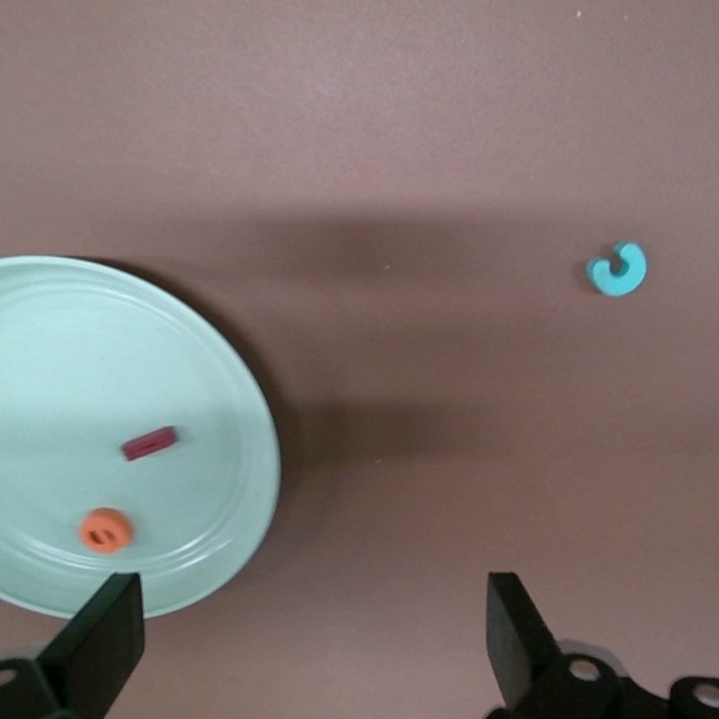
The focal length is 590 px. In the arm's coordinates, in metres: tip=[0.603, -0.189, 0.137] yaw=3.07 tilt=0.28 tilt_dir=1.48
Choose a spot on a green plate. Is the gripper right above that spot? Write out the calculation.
Green plate: at (15, 373)
Where the gripper would land: (333, 386)
Gap right in the picture ≈ -0.157 m
Gap up in the picture ≈ 0.012 m
Picture right, in the arm's axes = (cos(yaw), sin(yaw)) = (cos(3.07), sin(3.07)) = (-0.997, 0.072)
Picture up, in the arm's axes = (-sin(yaw), cos(yaw)) = (-0.072, -0.997)
Move = gap right × picture right + gap up × picture up = -0.157 × (-0.997, 0.072) + 0.012 × (-0.072, -0.997) = (0.156, -0.023) m
Target = tip + move = (0.603, -0.189) + (0.156, -0.023) = (0.759, -0.212) m
Distance to move = √(0.156² + (-0.023)²) = 0.158 m
Lined up (within 0.02 m)? 0.158 ≥ 0.02, so no
